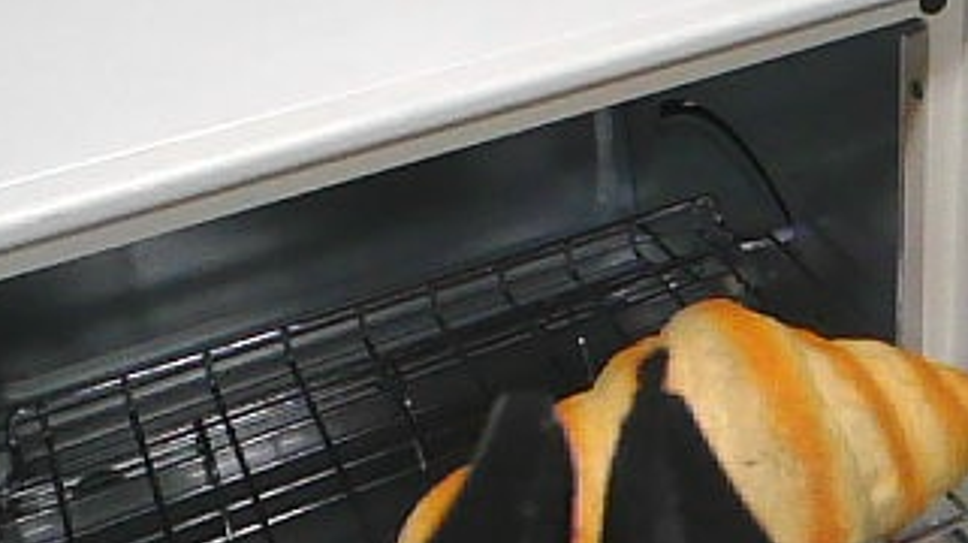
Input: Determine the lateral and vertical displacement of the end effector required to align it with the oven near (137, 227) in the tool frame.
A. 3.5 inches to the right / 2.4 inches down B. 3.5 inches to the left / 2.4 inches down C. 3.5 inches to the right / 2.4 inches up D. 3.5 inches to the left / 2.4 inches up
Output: B
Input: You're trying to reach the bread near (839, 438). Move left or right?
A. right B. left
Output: A
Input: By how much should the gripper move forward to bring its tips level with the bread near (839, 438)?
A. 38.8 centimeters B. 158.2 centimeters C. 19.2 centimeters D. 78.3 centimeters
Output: C
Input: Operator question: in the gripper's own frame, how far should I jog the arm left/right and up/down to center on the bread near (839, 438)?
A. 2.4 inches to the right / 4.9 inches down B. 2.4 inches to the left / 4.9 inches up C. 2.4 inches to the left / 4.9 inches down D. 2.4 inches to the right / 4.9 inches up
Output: A
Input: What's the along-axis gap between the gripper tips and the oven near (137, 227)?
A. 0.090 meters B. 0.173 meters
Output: B
